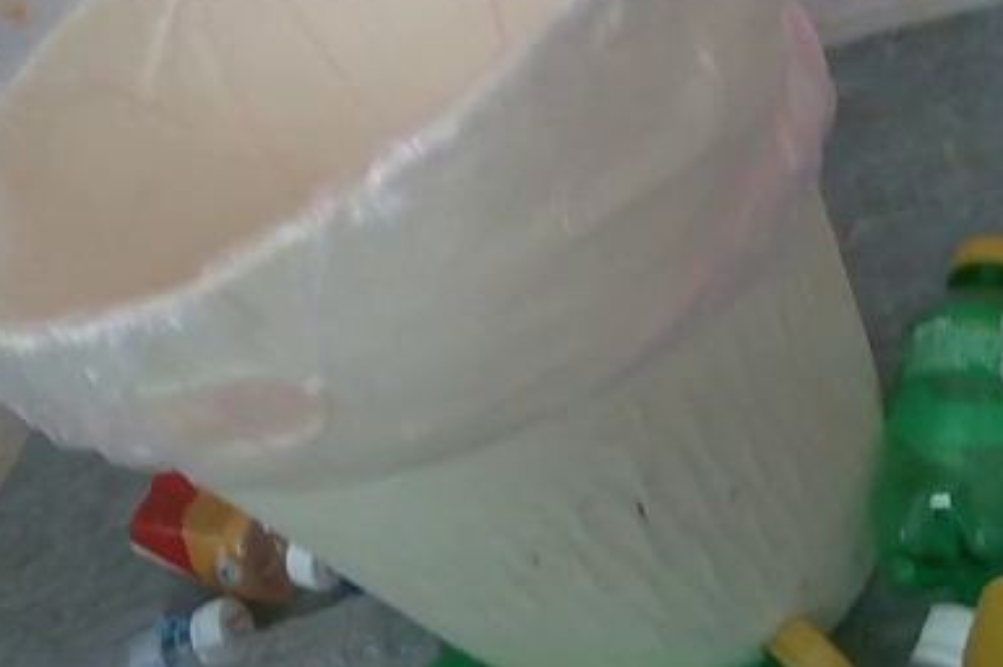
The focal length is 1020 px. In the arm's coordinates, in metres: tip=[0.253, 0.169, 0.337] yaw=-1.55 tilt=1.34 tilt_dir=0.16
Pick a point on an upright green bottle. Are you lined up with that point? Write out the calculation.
Upright green bottle: at (970, 412)
Going straight down, the gripper lands: below the picture
Offset right in the picture ≈ 0.055 m
Offset up in the picture ≈ 0.186 m
Picture right, in the arm's axes = (cos(yaw), sin(yaw)) = (cos(-1.55), sin(-1.55)) = (0.021, -1.000)
Picture up, in the arm's axes = (-sin(yaw), cos(yaw)) = (1.000, 0.021)
Move = offset right × picture right + offset up × picture up = 0.055 × (0.021, -1.000) + 0.186 × (1.000, 0.021) = (0.187, -0.051) m
Target = tip + move = (0.253, 0.169) + (0.187, -0.051) = (0.440, 0.118) m
Distance to move = √(0.187² + (-0.051)²) = 0.194 m
Lined up (within 0.02 m)? 0.194 ≥ 0.02, so no
